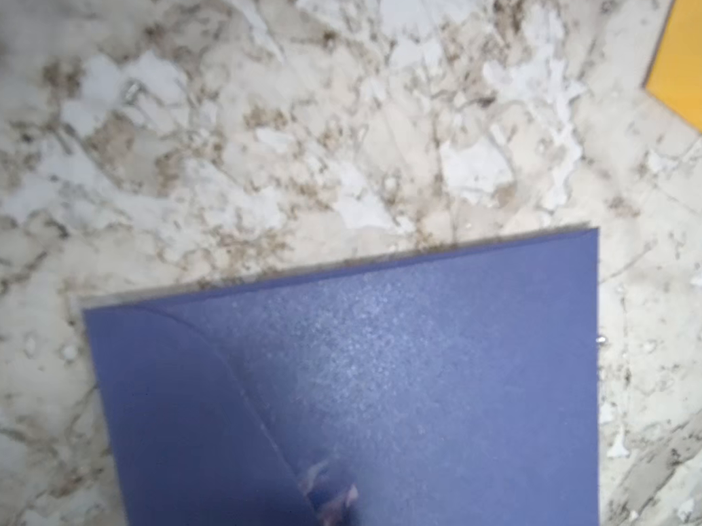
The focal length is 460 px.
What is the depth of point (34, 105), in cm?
7.2
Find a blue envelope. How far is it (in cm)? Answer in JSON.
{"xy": [454, 409], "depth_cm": 9.8}
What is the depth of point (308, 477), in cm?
9.0
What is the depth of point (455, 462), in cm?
9.9
